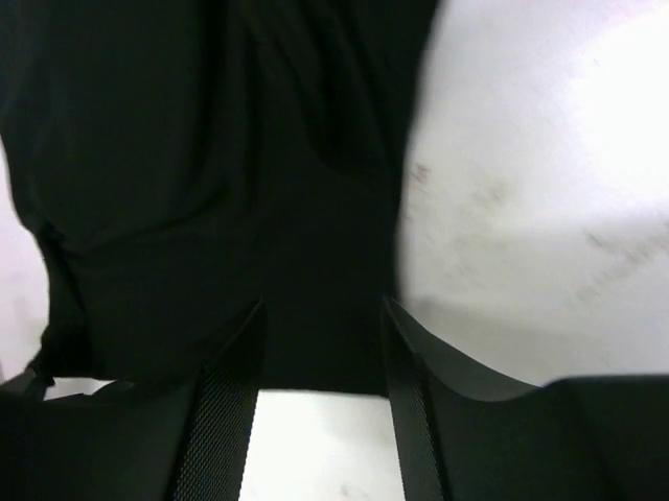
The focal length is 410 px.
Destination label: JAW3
Q: Looking at this photo, is pixel column 419, row 400 farther from the camera than pixel column 289, row 405? Reply YES or NO.
A: NO
Q: Find the depth of pixel column 77, row 111.
A: 32.8 cm
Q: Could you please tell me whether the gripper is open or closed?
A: The gripper is open, with a clear gap between its two fingers.
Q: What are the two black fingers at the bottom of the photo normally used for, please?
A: They are normally used for gripping and holding objects.
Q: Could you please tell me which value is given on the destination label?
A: The destination label gives the value JAW3.
Q: The cloth at pixel column 209, row 158 — depth?
A: 24.1 cm
Q: For this image, determine the depth of pixel column 393, row 186.
A: 17.5 cm
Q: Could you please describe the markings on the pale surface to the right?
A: The pale surface has faint, blurry greyish smudges and streaks on it.
